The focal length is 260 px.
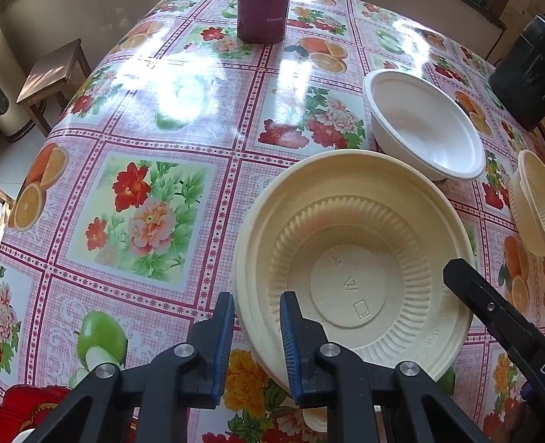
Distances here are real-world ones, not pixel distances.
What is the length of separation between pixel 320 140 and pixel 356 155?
7.7cm

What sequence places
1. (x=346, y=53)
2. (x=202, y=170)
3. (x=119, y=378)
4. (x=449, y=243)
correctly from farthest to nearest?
(x=346, y=53) → (x=202, y=170) → (x=449, y=243) → (x=119, y=378)

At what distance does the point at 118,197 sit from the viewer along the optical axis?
6.91 inches

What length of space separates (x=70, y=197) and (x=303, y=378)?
8.26 inches

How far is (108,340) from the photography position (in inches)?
5.38

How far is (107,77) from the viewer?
0.731 ft

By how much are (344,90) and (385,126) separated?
108mm

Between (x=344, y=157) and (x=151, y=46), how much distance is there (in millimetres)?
285

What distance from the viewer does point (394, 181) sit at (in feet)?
0.504

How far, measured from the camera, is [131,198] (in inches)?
6.98

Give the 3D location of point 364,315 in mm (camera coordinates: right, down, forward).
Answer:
(61, 61, 158)

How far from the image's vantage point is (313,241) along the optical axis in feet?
0.558

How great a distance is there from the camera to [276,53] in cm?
26.8

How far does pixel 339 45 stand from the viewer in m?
0.297

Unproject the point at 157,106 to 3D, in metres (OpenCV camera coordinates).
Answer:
(-0.106, -0.110, 0.216)

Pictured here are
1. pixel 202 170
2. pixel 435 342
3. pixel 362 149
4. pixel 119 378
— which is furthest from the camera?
pixel 362 149

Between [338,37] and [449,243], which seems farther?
[338,37]

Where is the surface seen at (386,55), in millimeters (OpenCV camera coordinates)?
(171, -244, 306)

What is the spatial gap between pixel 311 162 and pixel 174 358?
4.50 inches

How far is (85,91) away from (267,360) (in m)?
0.313

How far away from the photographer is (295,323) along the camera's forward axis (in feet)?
0.302

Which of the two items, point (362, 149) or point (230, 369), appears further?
point (362, 149)

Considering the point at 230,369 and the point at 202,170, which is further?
the point at 202,170
